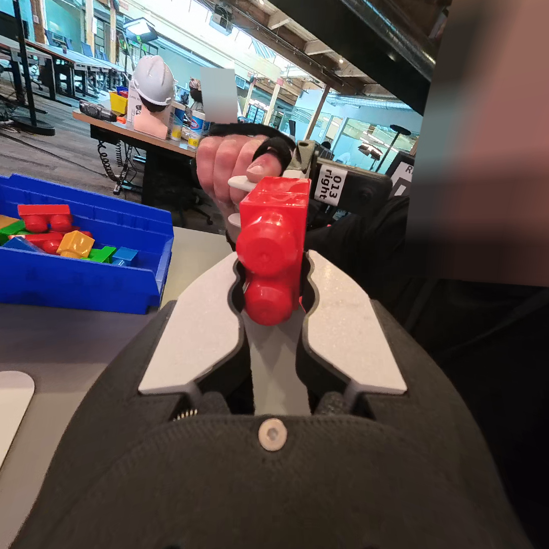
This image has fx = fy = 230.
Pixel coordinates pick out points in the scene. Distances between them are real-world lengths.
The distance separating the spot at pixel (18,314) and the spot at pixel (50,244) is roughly 135 mm.
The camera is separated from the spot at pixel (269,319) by 114 mm.
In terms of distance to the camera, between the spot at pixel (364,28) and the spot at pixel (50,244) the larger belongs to the spot at pixel (364,28).
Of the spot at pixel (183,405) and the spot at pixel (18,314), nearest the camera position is the spot at pixel (183,405).
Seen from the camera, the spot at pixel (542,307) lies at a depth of 236 mm.
